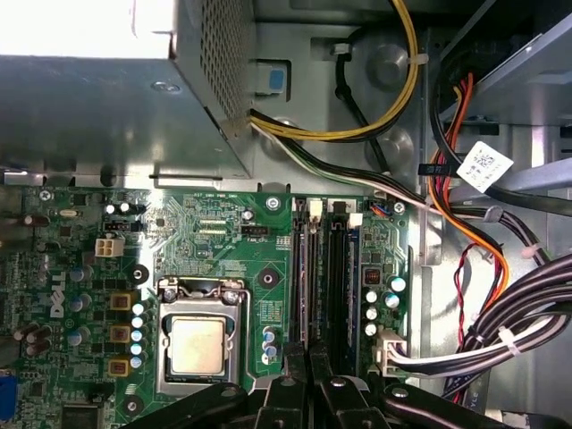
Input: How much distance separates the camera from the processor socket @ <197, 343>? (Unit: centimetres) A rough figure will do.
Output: 20 cm.
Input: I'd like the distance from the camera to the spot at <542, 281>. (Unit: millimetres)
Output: 141 mm.
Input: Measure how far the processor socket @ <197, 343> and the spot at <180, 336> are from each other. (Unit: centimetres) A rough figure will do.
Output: 1 cm.
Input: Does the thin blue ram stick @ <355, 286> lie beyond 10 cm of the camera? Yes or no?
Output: Yes.
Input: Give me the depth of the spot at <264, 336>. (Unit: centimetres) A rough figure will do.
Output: 19 cm.
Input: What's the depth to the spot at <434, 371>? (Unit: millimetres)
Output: 152 mm.
